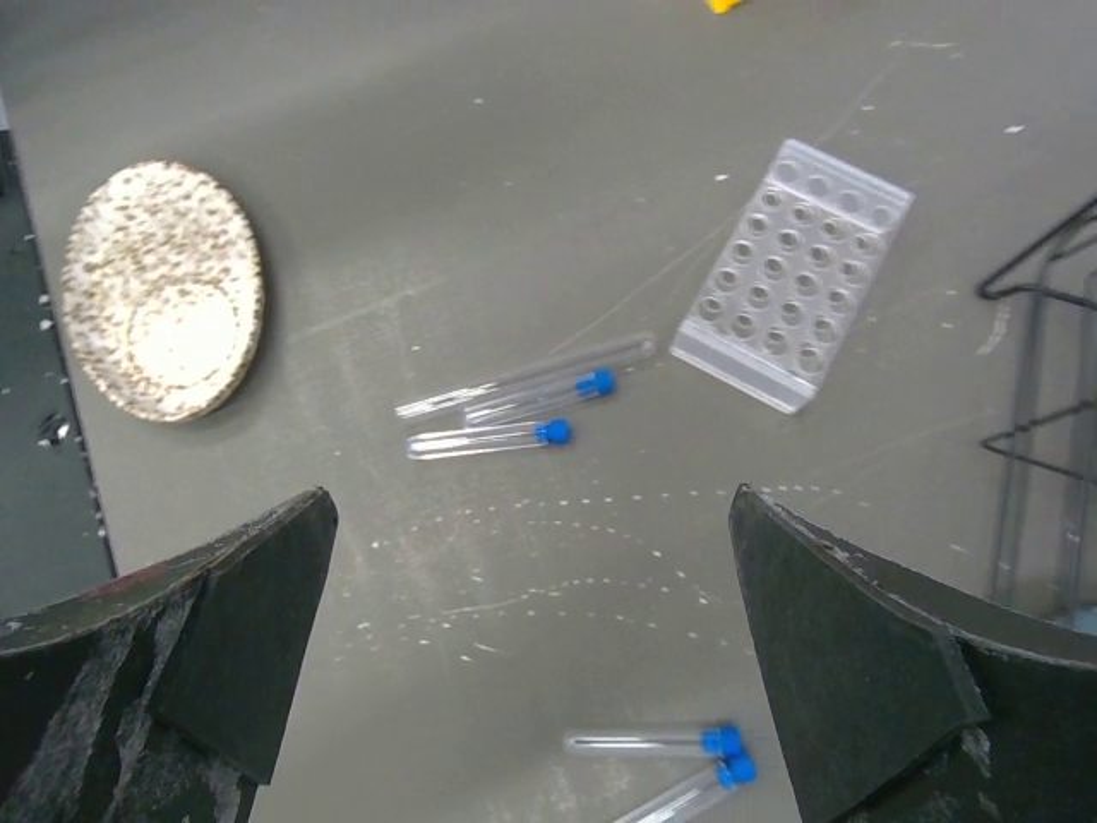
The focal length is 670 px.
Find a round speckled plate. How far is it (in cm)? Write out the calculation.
Position in the image: (163, 287)
Edge pixels: (62, 292), (264, 292)
Span in pixels = 264 - 62 = 202 px
Real span ≈ 12.1 cm
Distance = focal length × real span / span in pixels = 670 × 12.1 / 202 = 40.1 cm
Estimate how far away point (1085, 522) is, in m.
0.349
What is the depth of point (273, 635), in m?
0.116
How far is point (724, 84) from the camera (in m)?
0.424
